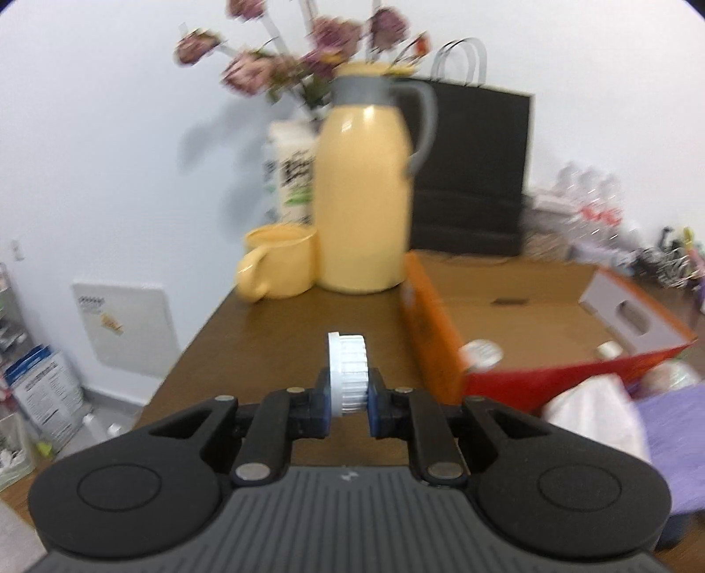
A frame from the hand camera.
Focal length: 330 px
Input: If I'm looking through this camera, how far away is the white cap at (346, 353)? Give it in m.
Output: 0.133 m
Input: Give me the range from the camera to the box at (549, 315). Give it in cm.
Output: 41.1 cm
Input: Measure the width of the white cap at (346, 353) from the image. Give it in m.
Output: 0.015 m
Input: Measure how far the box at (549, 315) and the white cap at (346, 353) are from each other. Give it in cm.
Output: 40.0 cm
